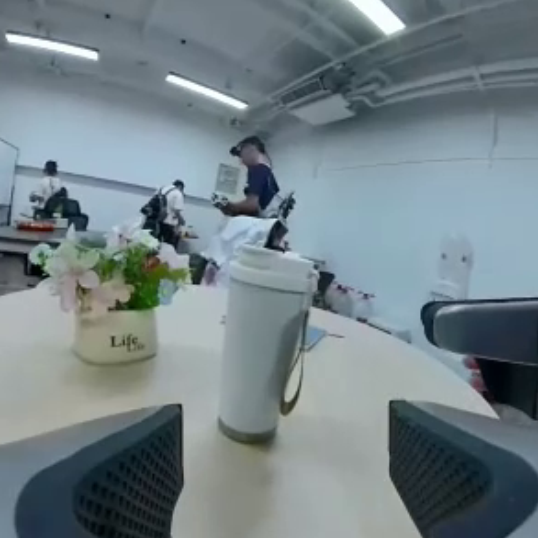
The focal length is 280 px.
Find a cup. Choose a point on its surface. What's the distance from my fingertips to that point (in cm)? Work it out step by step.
Where the fingertips would meet: pixel (306, 400), depth ≈ 11.0 cm
Cup: pixel (261, 347), depth ≈ 24.6 cm
Ahead = object depth - fingertip depth = 24.6 - 11.0 = 13.6 cm
Right of the fingertips ≈ -3.2 cm
Down from the fingertips ≈ 1.5 cm
Straight-line distance = √(ahead² + right² + down²) = √(13.6² + (-3.2)² + 1.5²) = 14.1 cm
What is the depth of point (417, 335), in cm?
279.0
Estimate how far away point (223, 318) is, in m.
0.657
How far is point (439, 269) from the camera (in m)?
2.559
